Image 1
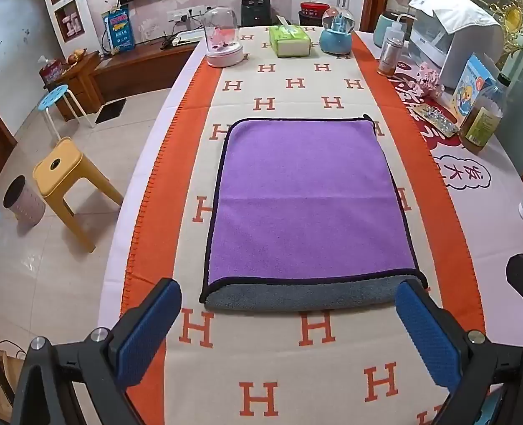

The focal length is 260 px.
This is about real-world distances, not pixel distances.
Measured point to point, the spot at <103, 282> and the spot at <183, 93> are 46.5 centimetres apart.
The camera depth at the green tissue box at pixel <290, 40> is 59.3 centimetres.
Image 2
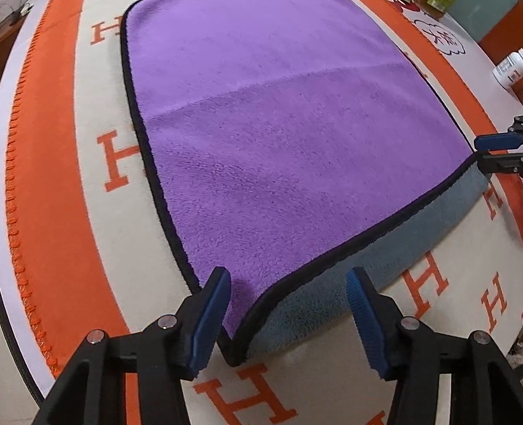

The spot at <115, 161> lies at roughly 15.0 centimetres from the camera.
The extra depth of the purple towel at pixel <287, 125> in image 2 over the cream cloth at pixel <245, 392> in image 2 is 4.7 centimetres.
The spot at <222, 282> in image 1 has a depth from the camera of 29.9 centimetres.
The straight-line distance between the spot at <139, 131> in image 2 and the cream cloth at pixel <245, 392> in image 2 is 17.7 centimetres.
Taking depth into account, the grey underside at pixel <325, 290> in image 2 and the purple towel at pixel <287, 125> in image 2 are 11.1 centimetres apart.
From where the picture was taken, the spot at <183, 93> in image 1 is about 56.7 centimetres away.
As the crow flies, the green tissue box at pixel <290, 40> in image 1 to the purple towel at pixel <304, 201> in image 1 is 50.5 centimetres.
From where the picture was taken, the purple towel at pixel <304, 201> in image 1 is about 38.0 centimetres away.
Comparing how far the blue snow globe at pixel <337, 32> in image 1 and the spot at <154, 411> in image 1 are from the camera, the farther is the blue snow globe at pixel <337, 32> in image 1.
